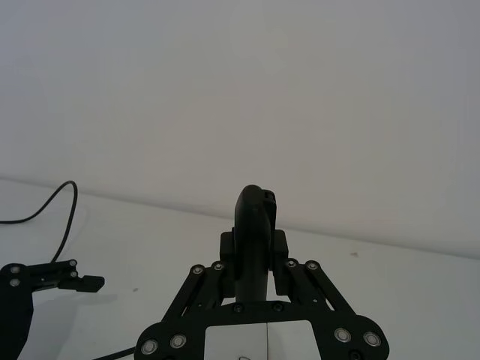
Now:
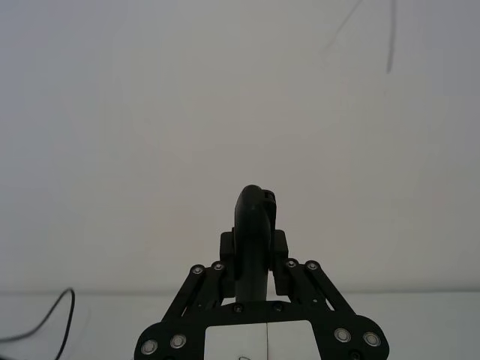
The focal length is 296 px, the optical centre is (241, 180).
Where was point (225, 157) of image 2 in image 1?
[284, 64]
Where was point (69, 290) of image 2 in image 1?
[70, 183]
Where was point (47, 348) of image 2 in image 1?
[46, 238]
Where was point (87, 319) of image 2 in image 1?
[89, 218]
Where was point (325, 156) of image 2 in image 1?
[406, 86]
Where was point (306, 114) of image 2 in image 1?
[400, 27]
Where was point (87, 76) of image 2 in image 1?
out of view
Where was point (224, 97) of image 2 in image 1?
out of view
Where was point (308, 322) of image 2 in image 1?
on the gripper
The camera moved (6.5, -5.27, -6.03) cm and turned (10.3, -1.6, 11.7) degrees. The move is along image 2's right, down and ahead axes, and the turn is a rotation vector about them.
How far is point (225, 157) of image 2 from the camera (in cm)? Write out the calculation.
Match in image 1: (284, 64)
Lens distortion: small
Corrected for the turn = (284, 64) rotated by (-10.3, 1.6, -11.7) degrees = (272, 115)
Parallax in x = 272 − 225 = 47 px
Pixels from centre = 272 − 241 = 31 px
Depth = (focal length × move right − pixels from centre × move ahead) / parallax = (296 × 6.5 − 31 × (-6.03)) / 47 = (1924 − (-186.93)) / 47 = 2110.93 / 47 = 44.9 cm
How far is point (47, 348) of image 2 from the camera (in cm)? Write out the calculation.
Match in image 1: (46, 238)
Lens distortion: small
Corrected for the turn = (46, 238) rotated by (-10.3, 1.6, -11.7) degrees = (67, 334)
Parallax in x = 67 − 47 = 20 px
Pixels from centre = 67 − 241 = -174 px
Depth = (focal length × move right − pixels from centre × move ahead) / parallax = (296 × 6.5 − (-174) × (-6.03)) / 20 = (1924 − 1049.22) / 20 = 874.78 / 20 = 43.7 cm
